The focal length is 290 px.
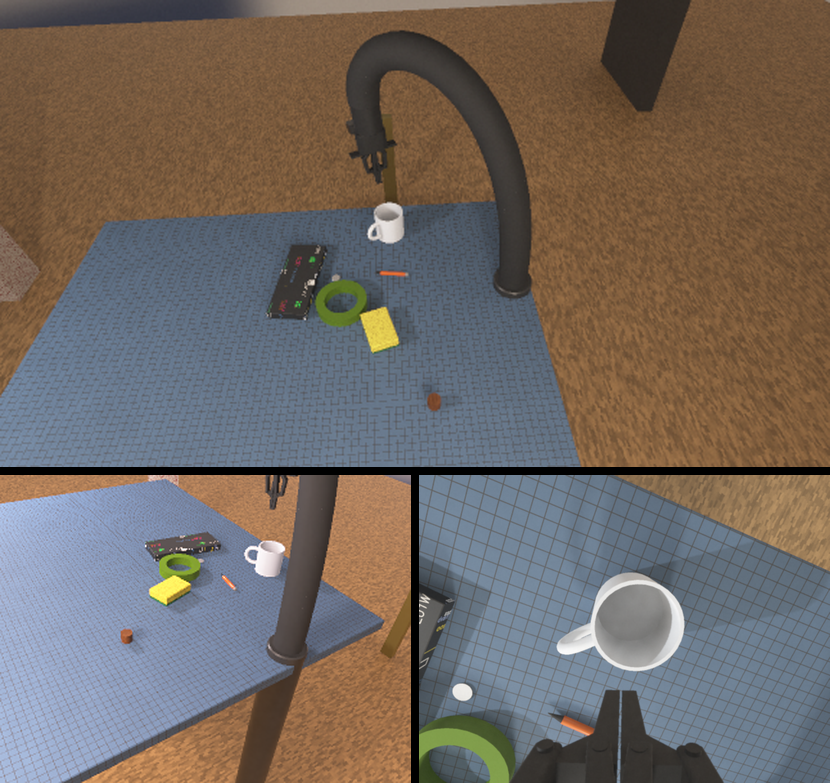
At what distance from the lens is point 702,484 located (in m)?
1.149

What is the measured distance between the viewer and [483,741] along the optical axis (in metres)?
0.300

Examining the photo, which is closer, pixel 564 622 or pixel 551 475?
pixel 551 475

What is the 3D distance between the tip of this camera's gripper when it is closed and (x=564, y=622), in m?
0.188

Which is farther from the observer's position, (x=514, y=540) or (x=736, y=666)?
(x=736, y=666)

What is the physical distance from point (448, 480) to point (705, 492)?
1.102 m

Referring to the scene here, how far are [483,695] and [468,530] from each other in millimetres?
169

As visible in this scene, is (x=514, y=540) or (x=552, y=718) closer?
(x=514, y=540)

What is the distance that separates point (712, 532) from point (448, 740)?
13.30 inches

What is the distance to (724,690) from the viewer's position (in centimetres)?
32.8

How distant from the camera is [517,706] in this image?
318 millimetres

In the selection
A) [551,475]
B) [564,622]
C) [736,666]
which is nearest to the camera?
[551,475]

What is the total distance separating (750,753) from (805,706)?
0.280 ft

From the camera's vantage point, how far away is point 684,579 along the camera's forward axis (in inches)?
11.51

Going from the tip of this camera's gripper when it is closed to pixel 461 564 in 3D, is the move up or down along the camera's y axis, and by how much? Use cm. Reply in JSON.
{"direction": "up", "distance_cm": 9.2}

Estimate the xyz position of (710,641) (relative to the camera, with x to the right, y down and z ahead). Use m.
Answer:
(0.092, 0.013, 0.311)

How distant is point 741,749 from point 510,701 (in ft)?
0.911

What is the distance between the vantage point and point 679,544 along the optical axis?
0.283 metres

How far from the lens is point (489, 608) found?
288 mm

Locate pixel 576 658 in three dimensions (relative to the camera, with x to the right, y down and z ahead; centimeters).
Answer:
(-5.1, 3.2, 30.8)

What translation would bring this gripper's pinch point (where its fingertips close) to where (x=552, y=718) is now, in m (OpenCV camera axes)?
(-0.079, 0.069, 0.202)

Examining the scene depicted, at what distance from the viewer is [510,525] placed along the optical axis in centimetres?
26.9

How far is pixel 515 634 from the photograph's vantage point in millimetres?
296

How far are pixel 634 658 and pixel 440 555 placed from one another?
0.675 feet

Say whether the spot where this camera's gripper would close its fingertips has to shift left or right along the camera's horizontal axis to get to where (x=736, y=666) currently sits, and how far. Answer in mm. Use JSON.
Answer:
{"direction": "right", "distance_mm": 125}

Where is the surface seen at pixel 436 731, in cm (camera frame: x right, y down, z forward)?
(-19.1, 10.4, 29.4)

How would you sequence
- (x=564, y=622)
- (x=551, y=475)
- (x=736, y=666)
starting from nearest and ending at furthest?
(x=551, y=475) < (x=564, y=622) < (x=736, y=666)
